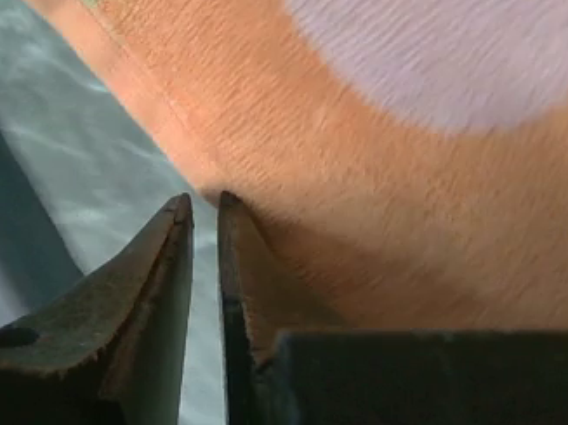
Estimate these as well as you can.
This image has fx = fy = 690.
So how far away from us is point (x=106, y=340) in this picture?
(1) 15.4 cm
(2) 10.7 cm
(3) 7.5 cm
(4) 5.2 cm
(3) 7.5 cm
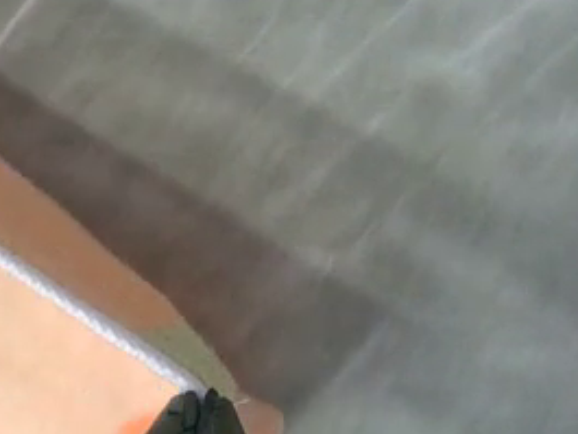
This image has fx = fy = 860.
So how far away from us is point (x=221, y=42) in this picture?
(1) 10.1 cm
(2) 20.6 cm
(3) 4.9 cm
(2) 20.6 cm
